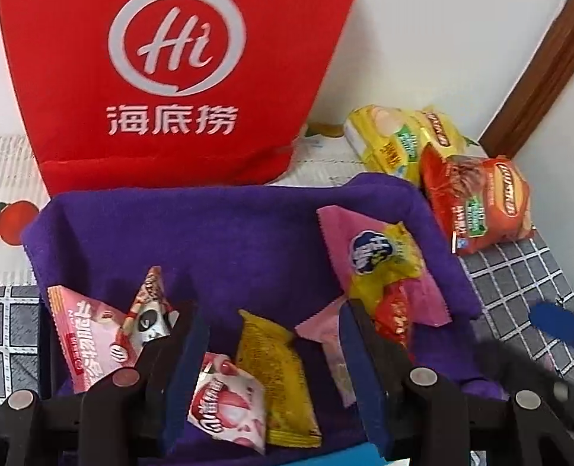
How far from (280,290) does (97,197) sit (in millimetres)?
161

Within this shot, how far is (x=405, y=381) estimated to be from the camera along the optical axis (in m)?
0.077

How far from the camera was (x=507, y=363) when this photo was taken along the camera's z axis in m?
0.128

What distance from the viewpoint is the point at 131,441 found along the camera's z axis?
0.197 ft

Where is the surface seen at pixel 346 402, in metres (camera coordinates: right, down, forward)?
(0.044, 0.123, 0.242)

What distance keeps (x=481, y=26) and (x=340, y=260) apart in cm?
39.3

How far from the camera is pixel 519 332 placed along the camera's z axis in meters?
0.331

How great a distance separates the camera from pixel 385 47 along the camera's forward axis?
1.273 ft

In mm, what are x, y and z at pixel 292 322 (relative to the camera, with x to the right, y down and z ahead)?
(5, 69, 276)

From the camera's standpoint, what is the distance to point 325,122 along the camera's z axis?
453mm

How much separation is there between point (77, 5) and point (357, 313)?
20.6cm

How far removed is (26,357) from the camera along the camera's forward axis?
0.200m

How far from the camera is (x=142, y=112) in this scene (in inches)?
9.15

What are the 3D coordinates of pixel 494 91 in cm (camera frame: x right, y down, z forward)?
(36.0, -23.8, 51.8)

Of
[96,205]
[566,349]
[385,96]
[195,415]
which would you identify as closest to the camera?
[195,415]

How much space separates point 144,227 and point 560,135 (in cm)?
65.2

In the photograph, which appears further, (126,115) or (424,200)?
(424,200)

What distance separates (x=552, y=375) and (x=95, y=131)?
0.998ft

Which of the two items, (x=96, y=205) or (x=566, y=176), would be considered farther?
(x=566, y=176)

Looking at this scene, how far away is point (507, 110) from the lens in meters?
0.548

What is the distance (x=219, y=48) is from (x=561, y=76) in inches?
22.99

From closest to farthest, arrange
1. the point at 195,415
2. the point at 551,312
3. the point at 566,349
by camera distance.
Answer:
1. the point at 551,312
2. the point at 195,415
3. the point at 566,349

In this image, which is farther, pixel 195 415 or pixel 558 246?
pixel 558 246
